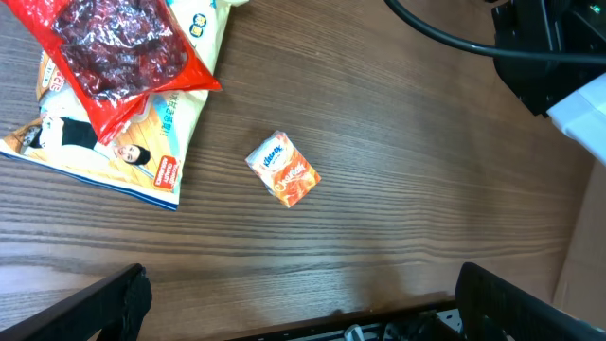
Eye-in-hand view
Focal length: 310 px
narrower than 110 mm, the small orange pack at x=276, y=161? yes
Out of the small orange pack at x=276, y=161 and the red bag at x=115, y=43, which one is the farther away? the small orange pack
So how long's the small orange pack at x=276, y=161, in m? roughly 0.073 m
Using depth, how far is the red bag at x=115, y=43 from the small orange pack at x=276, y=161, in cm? roughly 17.3 cm
